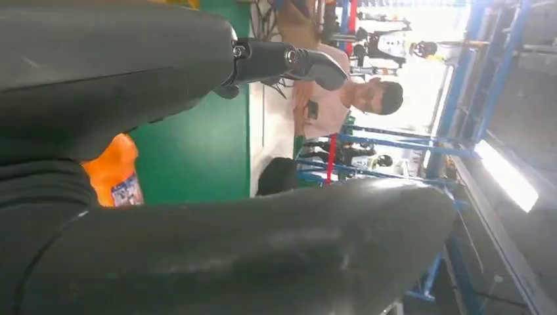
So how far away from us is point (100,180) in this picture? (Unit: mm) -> It's about 323 mm away.
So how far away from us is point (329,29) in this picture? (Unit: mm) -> It's about 1069 mm away.
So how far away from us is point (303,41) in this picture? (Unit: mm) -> It's about 1046 mm away.
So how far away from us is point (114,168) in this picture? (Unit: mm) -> It's about 333 mm away.
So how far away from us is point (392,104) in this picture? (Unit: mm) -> It's about 1350 mm away.
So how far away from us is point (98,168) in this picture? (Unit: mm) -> It's about 316 mm away.
